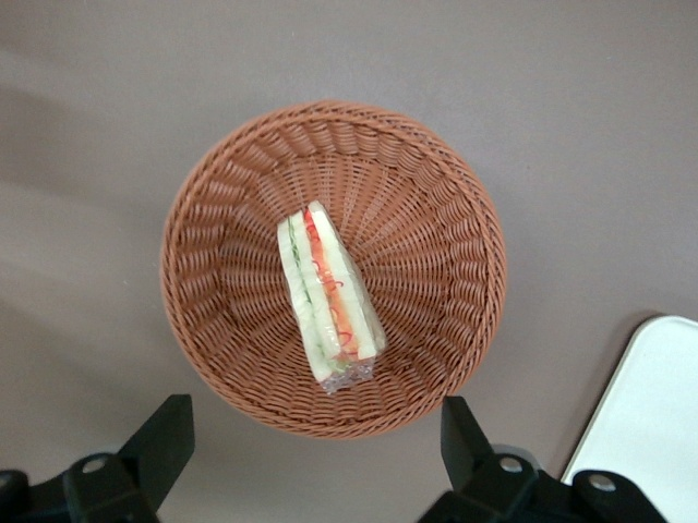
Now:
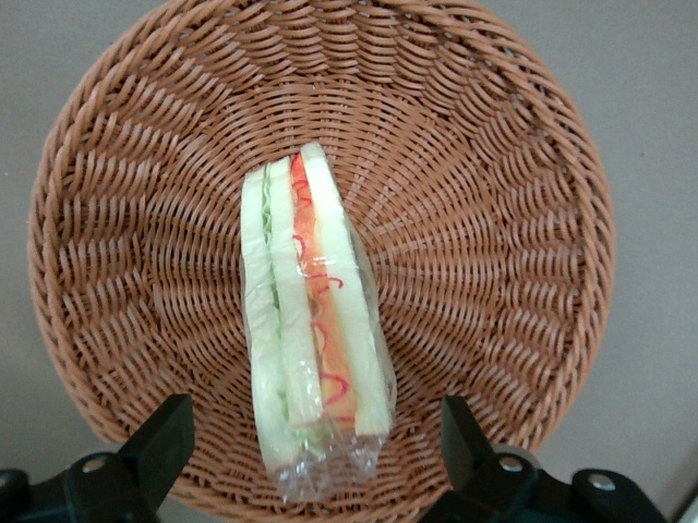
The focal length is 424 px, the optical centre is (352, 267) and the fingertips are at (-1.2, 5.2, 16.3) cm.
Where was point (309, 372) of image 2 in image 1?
[331, 332]
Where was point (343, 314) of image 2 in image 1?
[344, 300]
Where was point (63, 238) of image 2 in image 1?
[179, 252]
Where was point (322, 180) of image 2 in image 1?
[323, 224]
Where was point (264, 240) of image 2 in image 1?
[296, 265]
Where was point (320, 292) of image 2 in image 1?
[331, 290]
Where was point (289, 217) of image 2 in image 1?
[308, 250]
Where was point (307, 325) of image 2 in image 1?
[327, 308]
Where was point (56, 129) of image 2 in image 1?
[180, 193]
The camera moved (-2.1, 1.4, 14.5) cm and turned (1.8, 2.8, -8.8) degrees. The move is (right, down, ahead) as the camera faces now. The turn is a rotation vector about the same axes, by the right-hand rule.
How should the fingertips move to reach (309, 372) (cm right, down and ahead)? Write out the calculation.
Same point in image 1: (331, 332)
Lens distortion: small
Without the rotation = (331, 332) rotated by (-1.8, -2.8, 8.8) degrees = (299, 340)
Parallax in y = 340 - 372 = -32 px
Pixels from centre = 340 - 267 = 73 px
Depth = (focal length * move down - pixels from centre * move ahead) / parallax = (424 * 1.4 - 73 * 14.5) / (-32) = (593.6 - 1058.5) / (-32) = -464.9 / (-32) = 14.5 cm
Right of the camera = (x - centre x) * depth / focal length = (309 - 352) * 14.5 / 424 = -1.5 cm
Down from the camera = (y - centre y) * depth / focal length = (372 - 267) * 14.5 / 424 = 3.6 cm
From the fingertips = (right, down, depth) - fingertips = (-1.5, 3.6, 14.5) - (-1.2, 5.2, 16.3) = (-0.3, -1.6, -1.8) cm
Between the fingers? no
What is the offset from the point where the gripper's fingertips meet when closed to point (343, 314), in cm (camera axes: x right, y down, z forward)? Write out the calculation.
Same point in image 1: (344, 300)
Lens distortion: small, but the parallax is too slight for a reliable depth
Depth ≈ 16.5 cm
Right of the camera = (x - centre x) * depth / focal length = (343 - 352) * 16.5 / 424 = -0.4 cm
Down from the camera = (y - centre y) * depth / focal length = (314 - 267) * 16.5 / 424 = 1.8 cm
From the fingertips = (right, down, depth) - fingertips = (-0.4, 1.8, 16.5) - (-1.2, 5.2, 16.3) = (0.8, -3.4, 0.2) cm
Between the fingers? no
